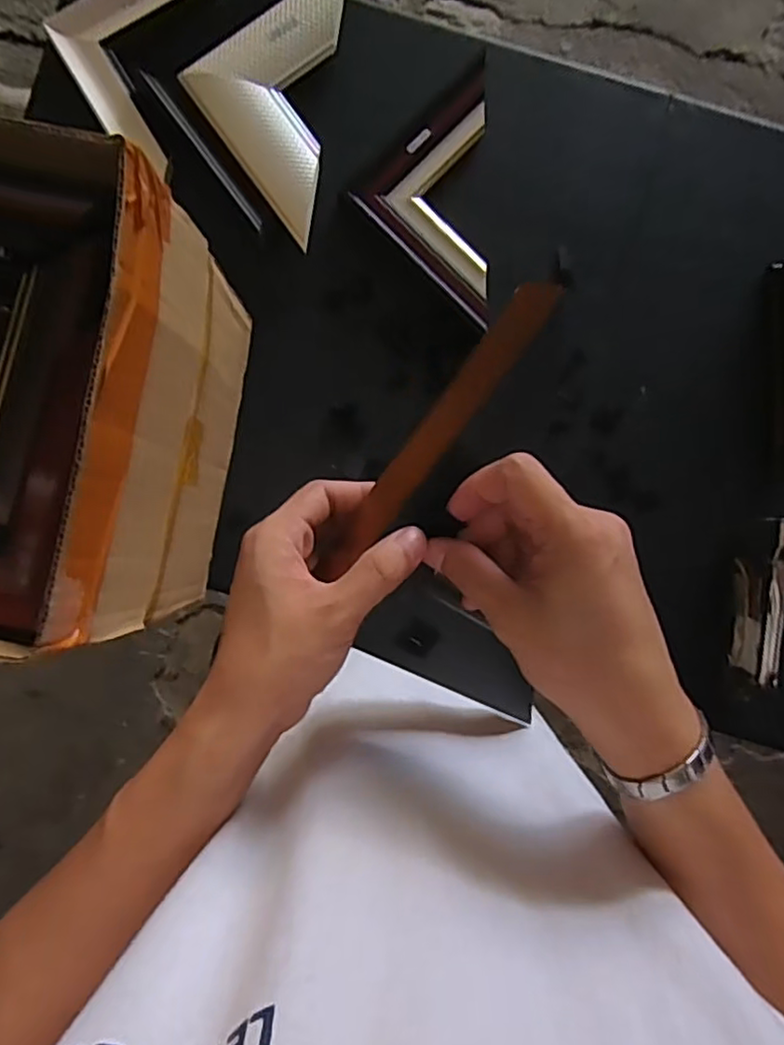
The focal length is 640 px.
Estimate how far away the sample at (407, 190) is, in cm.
63.4
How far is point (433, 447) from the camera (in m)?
0.317
